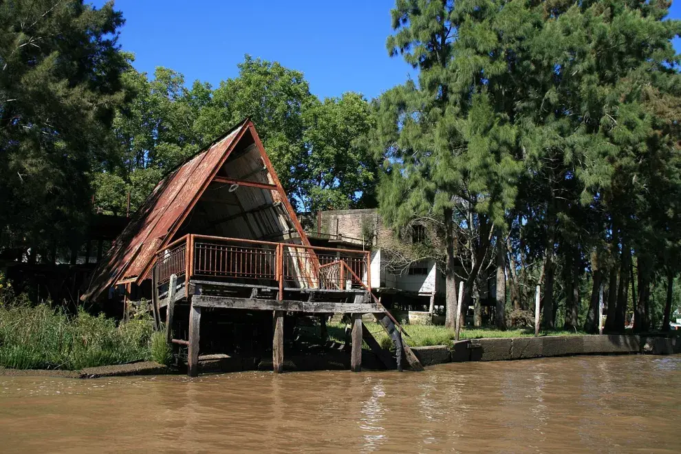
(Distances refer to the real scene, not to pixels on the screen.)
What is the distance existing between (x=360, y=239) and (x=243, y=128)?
17.6 m

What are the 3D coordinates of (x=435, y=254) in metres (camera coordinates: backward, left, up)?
(-30.45, -4.49, -1.32)

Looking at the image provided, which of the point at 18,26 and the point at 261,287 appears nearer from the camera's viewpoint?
the point at 261,287

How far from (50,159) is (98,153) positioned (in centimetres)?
275

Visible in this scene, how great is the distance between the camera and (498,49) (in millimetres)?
22484

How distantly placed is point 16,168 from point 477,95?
14469 millimetres

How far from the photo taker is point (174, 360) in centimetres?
1246

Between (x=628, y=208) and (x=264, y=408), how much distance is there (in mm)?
22884

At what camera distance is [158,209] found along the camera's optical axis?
18156mm

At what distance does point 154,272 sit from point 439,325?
18.0 metres

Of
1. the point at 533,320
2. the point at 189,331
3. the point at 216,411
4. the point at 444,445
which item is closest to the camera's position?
the point at 444,445

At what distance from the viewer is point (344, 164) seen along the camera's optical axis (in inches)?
1560

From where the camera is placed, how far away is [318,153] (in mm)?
38938

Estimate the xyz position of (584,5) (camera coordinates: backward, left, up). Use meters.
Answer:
(-27.45, -10.43, 9.48)

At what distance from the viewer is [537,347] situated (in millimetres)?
20859

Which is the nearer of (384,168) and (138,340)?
(138,340)

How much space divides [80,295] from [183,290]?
27.6 feet

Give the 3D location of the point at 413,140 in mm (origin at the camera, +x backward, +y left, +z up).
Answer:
(-22281, -2518, 2996)

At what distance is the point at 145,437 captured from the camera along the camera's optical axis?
23.2ft

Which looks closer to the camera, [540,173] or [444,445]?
[444,445]

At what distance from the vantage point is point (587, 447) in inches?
299

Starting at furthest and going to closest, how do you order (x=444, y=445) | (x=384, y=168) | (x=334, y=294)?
(x=384, y=168)
(x=334, y=294)
(x=444, y=445)

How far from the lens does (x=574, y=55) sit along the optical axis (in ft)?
78.4
